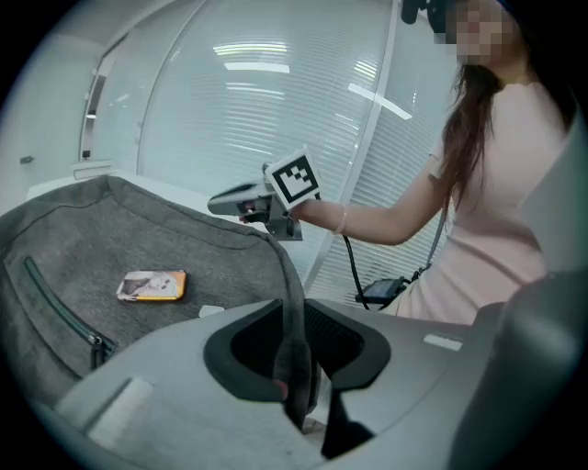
Depth difference? the point at <292, 212> vs. the point at <343, 309>. No need to be exact. Tell me briefly.
About 16 cm further away.
From the point at <288, 138>, how far is the point at <299, 236>? No need to be exact. Tell me briefly.
Around 40 cm.
Next: the point at <265, 277> or the point at <299, 236>, which is closer to the camera? Answer in a sentence.
The closer one is the point at <265, 277>.
